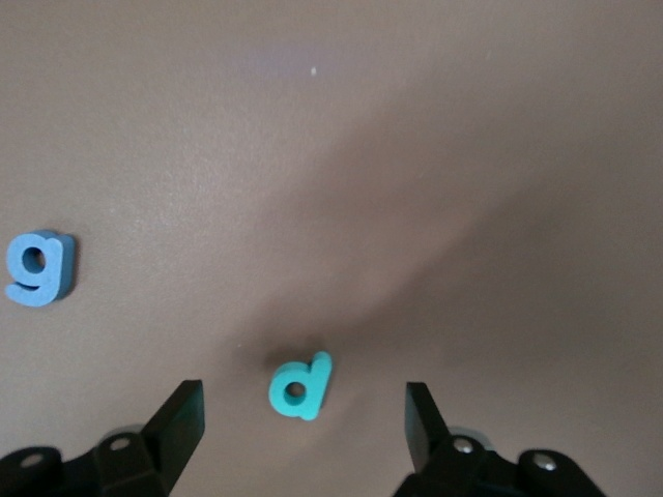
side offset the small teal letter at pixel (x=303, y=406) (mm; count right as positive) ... -3
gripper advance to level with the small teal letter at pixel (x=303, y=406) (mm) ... 18
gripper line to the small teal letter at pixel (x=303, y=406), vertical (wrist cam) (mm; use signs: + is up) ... -14
